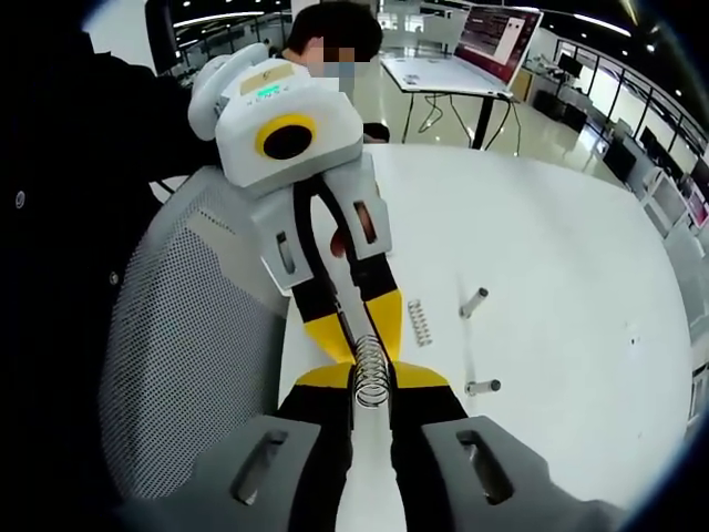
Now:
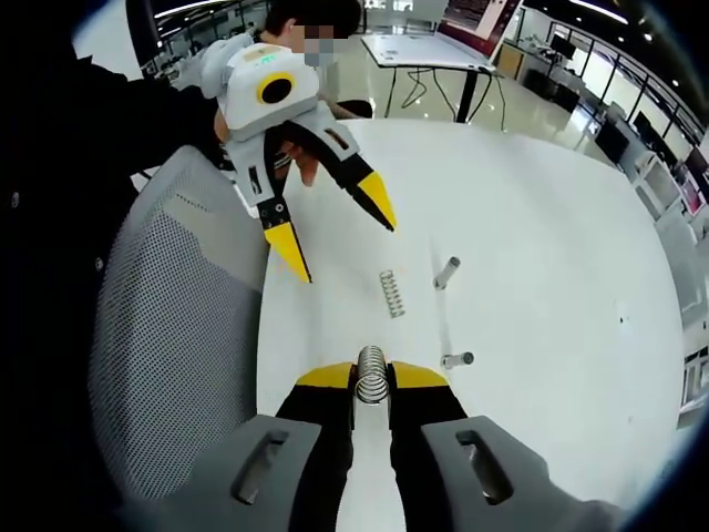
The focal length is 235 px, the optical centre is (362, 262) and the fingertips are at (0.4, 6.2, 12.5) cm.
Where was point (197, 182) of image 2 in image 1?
[223, 202]
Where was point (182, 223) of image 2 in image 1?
[205, 241]
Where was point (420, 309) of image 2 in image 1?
[446, 338]
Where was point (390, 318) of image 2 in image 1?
[418, 346]
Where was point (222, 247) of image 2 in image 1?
[245, 270]
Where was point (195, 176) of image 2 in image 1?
[220, 197]
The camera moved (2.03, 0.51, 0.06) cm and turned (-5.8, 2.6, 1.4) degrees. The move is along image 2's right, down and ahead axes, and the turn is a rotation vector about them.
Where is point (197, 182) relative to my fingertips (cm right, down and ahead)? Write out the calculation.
Same point in image 1: (223, 202)
Lens distortion: too large to triangulate
Depth ≈ 20.6 cm
Right of the camera ≈ -18.6 cm
Down from the camera ≈ -9.1 cm
From the fingertips = (right, down, depth) - fingertips = (-18.6, -9.1, 20.6) - (0.4, 6.2, 12.5) = (-19.0, -15.3, 8.1) cm
Between the fingers? no
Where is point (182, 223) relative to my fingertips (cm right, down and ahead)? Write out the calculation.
Same point in image 1: (205, 241)
Lens distortion: too large to triangulate
Depth ≈ 19.4 cm
Right of the camera ≈ -19.3 cm
Down from the camera ≈ -4.2 cm
From the fingertips = (right, down, depth) - fingertips = (-19.3, -4.2, 19.4) - (0.4, 6.2, 12.5) = (-19.7, -10.4, 6.9) cm
Between the fingers? no
